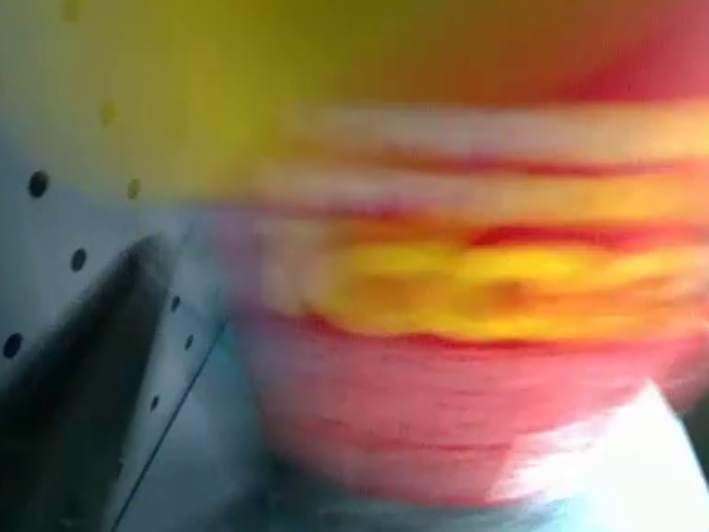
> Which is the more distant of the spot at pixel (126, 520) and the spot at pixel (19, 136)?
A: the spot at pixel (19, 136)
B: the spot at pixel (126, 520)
B
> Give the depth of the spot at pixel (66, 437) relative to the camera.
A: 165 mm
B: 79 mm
B
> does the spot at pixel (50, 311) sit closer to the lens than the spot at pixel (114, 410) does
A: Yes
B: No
B
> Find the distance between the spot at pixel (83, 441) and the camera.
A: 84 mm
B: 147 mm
A
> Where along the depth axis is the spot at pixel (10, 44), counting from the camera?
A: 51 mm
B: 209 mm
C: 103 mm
C
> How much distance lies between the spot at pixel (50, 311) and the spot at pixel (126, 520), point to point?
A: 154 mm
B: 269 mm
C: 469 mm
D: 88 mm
D
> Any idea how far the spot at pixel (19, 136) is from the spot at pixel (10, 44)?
16 mm
